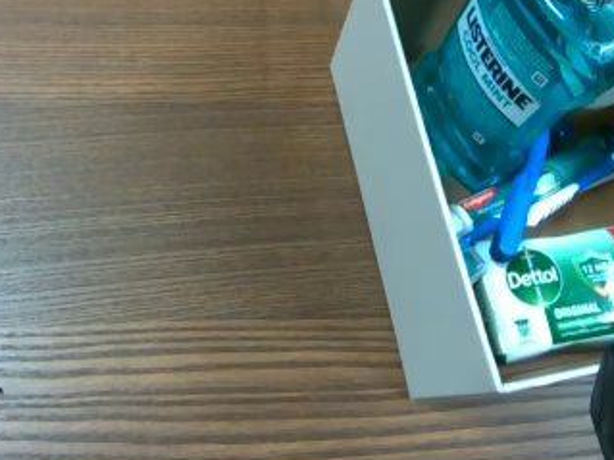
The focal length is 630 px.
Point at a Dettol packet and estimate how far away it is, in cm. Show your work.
Location: (568, 297)
Opposite edges: (558, 238), (577, 346)
Size in pixels = √((577 - 558)² + (346 - 238)²) = 110 px
Actual size ≈ 5.1 cm
Distance = focal length · actual size / size in pixels = 630 · 5.1 / 110 = 29.2 cm
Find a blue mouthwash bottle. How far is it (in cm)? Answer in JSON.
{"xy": [534, 54], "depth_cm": 23.7}
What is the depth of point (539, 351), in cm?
28.4
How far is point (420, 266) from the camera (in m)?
0.257
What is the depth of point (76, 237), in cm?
30.6
